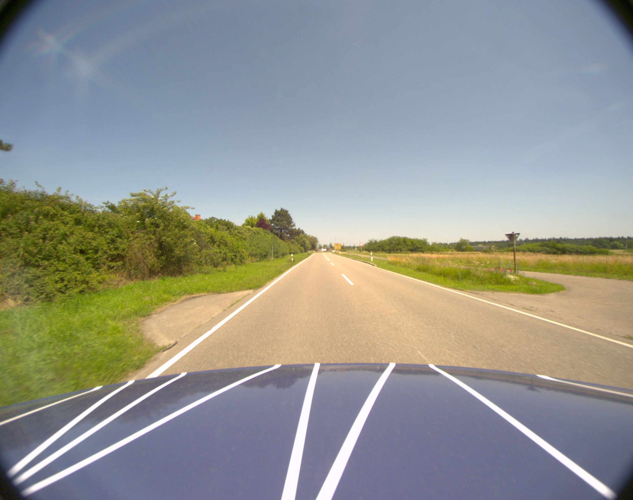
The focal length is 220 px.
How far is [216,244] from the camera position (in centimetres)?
1829

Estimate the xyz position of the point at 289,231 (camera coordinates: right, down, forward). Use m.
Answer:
(-8.30, -6.07, 64.72)

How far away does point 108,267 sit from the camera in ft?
28.2

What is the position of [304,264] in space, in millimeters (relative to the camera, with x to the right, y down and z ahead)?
(-1416, 1330, 23887)

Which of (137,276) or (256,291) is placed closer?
(256,291)

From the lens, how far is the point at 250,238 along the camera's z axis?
31.9m

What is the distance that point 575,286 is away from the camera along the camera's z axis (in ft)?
32.4

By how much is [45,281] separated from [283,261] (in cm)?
2298

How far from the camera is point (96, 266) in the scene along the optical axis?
823cm

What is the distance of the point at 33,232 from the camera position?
6950 mm

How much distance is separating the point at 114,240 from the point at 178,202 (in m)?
3.62

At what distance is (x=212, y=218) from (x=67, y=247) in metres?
24.0

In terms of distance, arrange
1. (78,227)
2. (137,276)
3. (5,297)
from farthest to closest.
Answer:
(137,276) > (78,227) > (5,297)

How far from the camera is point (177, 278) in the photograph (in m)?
12.6

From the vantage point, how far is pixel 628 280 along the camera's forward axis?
10.8 meters

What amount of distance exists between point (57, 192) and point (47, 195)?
0.40m

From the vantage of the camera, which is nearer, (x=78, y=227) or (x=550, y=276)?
(x=78, y=227)

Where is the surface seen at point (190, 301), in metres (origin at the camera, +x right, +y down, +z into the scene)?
(-4.27, 1.65, 7.45)

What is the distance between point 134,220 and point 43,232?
373 cm

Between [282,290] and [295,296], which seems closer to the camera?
[295,296]

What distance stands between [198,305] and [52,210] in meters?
6.71

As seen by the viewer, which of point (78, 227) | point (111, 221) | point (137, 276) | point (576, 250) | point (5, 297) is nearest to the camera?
point (5, 297)

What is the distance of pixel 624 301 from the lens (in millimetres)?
7198
